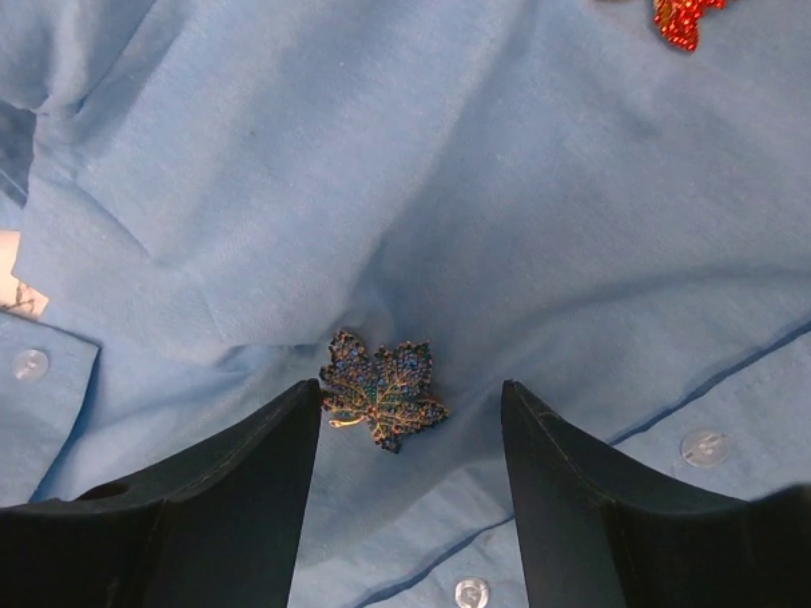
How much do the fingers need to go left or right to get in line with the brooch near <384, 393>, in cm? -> Left by 0.7 centimeters
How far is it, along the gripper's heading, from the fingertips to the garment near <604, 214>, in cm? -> 2.3 centimeters
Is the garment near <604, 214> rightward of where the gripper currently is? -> Yes
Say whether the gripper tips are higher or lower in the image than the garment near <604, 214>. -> Lower
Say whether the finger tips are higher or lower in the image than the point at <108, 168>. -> Lower
